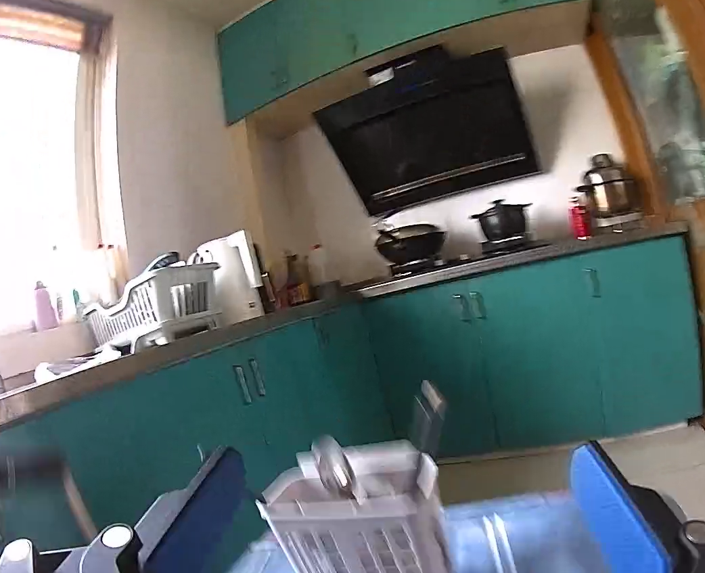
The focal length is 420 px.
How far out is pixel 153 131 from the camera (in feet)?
5.06

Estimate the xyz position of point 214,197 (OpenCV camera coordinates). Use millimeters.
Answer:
(-641, -419, 1831)

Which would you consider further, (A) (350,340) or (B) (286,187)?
(B) (286,187)

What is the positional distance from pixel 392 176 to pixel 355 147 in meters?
0.23

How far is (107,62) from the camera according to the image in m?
1.38

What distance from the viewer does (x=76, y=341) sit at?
109.3cm

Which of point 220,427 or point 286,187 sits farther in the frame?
point 286,187

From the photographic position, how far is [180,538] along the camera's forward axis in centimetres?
7.4

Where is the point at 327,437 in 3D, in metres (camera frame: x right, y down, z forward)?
(-0.087, 0.465, 1.238)

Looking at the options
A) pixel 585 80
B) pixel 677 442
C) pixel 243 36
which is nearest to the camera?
pixel 677 442

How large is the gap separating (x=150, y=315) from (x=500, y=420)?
127.1cm

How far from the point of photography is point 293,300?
1878 mm

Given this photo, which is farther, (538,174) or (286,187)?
(286,187)

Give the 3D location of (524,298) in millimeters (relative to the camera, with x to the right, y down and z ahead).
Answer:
(609, 33, 1395)

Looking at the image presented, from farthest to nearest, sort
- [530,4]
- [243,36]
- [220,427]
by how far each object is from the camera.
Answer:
[243,36]
[530,4]
[220,427]

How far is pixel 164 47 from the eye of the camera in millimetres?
1629

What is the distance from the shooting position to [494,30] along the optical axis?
1.52 m

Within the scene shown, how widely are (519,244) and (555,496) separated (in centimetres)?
133.3

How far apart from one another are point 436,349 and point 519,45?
1514 millimetres

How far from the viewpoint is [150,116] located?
1.54 metres

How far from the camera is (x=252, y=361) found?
1042 millimetres

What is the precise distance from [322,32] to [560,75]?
3.845 ft

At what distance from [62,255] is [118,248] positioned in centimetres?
24.2
